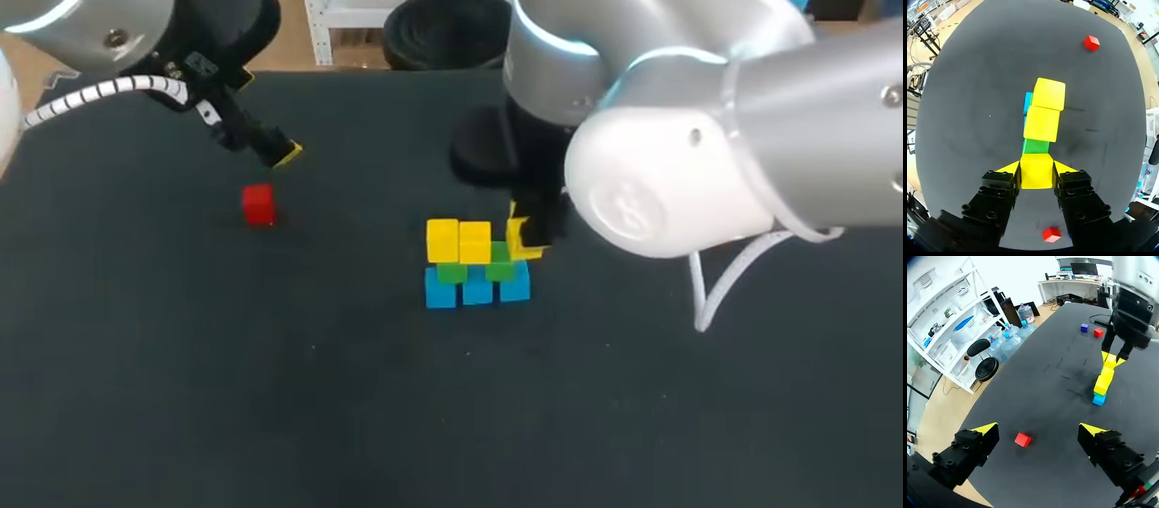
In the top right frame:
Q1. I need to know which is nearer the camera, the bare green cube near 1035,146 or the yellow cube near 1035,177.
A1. Should be the yellow cube.

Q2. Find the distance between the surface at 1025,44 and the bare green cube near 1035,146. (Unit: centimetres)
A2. Straight line: 21.5 centimeters.

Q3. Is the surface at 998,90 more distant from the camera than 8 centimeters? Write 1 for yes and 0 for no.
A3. 1

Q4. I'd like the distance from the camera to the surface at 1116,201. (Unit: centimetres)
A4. Around 19.8 centimeters.

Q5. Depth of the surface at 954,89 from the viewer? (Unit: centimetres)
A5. It's roughly 17.7 centimeters from the lens.

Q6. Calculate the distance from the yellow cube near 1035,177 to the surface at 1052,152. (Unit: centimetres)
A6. It's about 10.0 centimeters.

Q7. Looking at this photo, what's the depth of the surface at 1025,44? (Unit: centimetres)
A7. Roughly 19.6 centimeters from the viewpoint.

